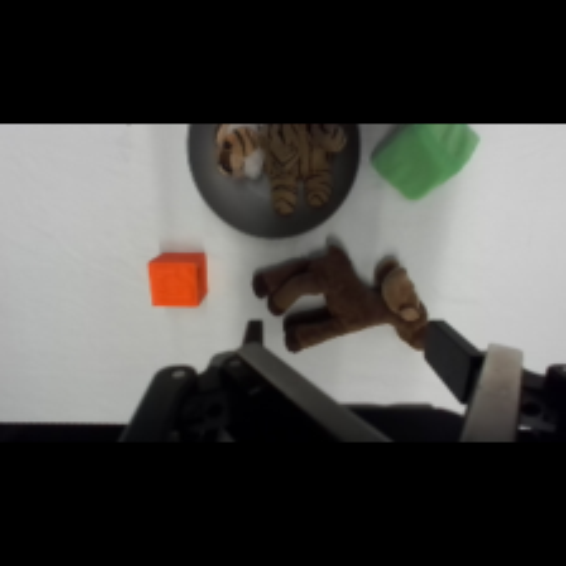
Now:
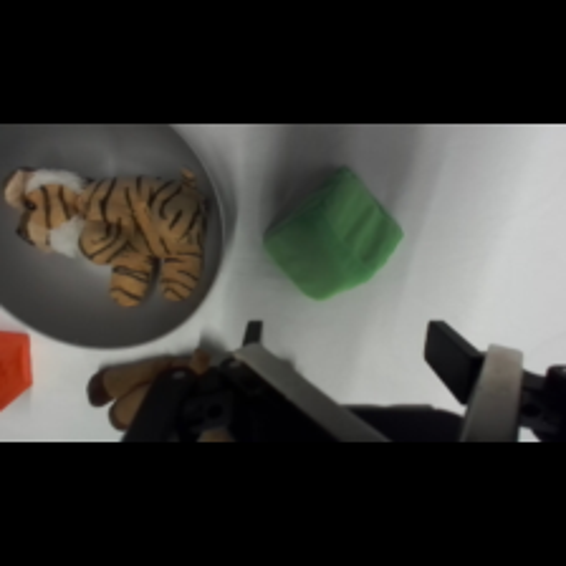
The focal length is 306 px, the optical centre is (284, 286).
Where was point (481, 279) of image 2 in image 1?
[545, 169]
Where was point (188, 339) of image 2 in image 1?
[317, 243]
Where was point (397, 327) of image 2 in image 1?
[478, 218]
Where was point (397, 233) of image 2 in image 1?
[476, 137]
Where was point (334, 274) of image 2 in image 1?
[433, 169]
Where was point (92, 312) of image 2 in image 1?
[261, 221]
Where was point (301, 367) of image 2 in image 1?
[402, 260]
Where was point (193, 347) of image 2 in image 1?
[320, 251]
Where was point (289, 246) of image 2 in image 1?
[395, 156]
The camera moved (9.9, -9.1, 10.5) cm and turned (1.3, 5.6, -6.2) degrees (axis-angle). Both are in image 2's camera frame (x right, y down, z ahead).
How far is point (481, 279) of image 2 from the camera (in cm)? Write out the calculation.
In image 1: (545, 169)
Lens distortion: small
Without the rotation = (545, 169) rotated by (-1.3, -5.6, 6.2) degrees = (505, 210)
Shift in y = 210 − 279 = -69 px
Pixels from centre = 210 − 286 = -76 px
Depth = (focal length × move down − pixels from centre × move ahead) ÷ shift = (306 × (-9.1) − (-76) × 10.5) ÷ (-69) = (-2784.6 − (-798)) ÷ (-69) = -1986.6 ÷ (-69) = 28.8 cm
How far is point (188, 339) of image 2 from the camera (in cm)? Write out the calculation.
In image 1: (317, 243)
Lens distortion: small
Without the rotation = (317, 243) rotated by (-1.3, -5.6, 6.2) degrees = (291, 252)
Shift in x = 291 − 188 = 103 px
Pixels from centre = 291 − 284 = 7 px
Depth = (focal length × move right − pixels from centre × move ahead) ÷ shift = (306 × 9.9 − 7 × 10.5) ÷ 103 = (3029.4 − 73.5) ÷ 103 = 2955.9 ÷ 103 = 28.7 cm
